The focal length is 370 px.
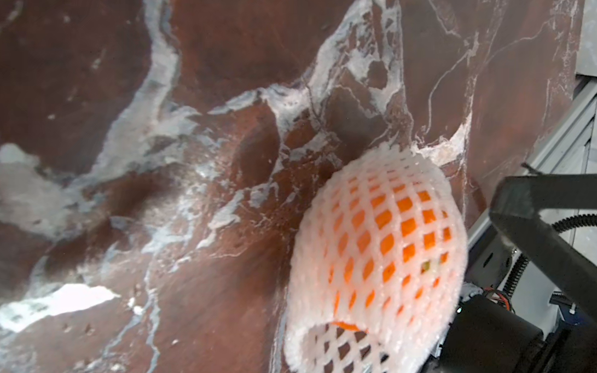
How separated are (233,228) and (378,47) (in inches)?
3.80

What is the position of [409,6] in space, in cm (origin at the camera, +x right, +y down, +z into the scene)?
(5.3, -7.9, 16.5)

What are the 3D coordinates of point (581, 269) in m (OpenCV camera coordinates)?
(0.086, 0.024, 0.099)

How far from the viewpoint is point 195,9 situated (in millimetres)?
115

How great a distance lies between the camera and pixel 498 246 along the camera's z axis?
0.957 feet

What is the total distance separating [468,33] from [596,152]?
0.363 metres

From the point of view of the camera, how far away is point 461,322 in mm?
249

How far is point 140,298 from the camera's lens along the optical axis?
5.23 inches

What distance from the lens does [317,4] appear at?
13.8 cm

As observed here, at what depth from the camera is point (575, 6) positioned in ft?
0.909

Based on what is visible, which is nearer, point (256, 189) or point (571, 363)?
point (256, 189)

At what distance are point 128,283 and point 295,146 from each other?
0.073 meters

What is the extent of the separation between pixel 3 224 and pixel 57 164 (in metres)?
0.018

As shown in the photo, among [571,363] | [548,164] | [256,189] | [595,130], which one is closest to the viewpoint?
[256,189]

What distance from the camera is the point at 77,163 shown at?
0.111 meters

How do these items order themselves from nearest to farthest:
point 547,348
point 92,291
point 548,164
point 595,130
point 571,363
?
point 92,291, point 571,363, point 547,348, point 548,164, point 595,130

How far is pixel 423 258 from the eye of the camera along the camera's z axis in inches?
4.91

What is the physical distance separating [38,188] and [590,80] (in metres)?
0.499

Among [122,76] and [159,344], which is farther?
[159,344]

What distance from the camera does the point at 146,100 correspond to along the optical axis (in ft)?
0.379

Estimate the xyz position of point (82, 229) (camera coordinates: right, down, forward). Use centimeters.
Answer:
(-6.0, 1.2, 11.7)

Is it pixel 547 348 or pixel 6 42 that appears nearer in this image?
pixel 6 42

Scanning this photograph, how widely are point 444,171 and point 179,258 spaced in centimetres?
16.5
